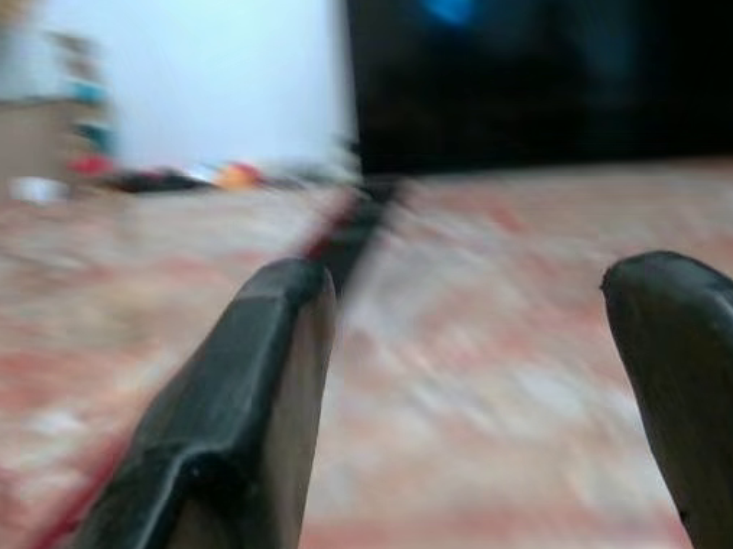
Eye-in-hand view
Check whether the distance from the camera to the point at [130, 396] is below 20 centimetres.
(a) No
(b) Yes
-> (a) No
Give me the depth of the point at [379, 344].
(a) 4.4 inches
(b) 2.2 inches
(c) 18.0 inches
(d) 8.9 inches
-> (c) 18.0 inches
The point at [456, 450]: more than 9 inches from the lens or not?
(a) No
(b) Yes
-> (b) Yes
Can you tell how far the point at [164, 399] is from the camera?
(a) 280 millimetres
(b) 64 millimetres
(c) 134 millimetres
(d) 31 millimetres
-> (b) 64 millimetres
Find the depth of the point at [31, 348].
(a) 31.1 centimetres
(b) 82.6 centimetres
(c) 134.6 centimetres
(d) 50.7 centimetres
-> (d) 50.7 centimetres
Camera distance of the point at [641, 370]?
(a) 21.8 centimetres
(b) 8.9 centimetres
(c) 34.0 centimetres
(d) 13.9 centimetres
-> (b) 8.9 centimetres
